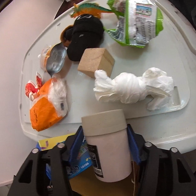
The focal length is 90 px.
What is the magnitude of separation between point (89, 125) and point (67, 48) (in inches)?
5.32

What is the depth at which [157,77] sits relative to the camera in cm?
7.5

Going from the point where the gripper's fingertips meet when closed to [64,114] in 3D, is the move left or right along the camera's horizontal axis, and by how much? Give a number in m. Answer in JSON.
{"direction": "left", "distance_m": 0.065}

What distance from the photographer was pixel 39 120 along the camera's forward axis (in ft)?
0.46

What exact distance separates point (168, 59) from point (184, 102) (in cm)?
6.3

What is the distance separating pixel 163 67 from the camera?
3.79 inches

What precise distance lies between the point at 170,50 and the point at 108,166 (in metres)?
0.17

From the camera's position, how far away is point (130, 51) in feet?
0.39

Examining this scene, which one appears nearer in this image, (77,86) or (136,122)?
(136,122)

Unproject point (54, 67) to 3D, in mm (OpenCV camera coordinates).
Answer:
(-74, -52, 140)

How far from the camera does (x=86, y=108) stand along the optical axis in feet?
0.48

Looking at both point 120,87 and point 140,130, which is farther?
point 140,130

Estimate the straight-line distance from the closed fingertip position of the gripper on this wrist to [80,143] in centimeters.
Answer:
4.8

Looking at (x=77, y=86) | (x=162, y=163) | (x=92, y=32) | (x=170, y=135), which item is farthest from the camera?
(x=77, y=86)

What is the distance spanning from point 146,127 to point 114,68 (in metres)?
0.10

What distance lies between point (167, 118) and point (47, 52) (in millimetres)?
208

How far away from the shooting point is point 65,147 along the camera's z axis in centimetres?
7.0

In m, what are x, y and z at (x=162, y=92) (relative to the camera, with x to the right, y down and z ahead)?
(0.066, -0.007, 0.079)

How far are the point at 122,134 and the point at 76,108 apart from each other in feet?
0.32

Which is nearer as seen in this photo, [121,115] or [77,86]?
[121,115]

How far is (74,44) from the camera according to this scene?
0.13 metres

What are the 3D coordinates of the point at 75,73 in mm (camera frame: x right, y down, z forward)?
(-43, -47, 166)

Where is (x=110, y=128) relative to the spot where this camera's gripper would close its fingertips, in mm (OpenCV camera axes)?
(0, -19, -47)

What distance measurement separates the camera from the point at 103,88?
0.09 m

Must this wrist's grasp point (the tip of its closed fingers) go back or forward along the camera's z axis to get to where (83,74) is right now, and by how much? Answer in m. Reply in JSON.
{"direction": "forward", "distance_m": 0.031}

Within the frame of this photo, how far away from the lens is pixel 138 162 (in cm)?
5.5

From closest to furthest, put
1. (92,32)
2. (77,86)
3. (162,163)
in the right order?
(162,163) < (92,32) < (77,86)
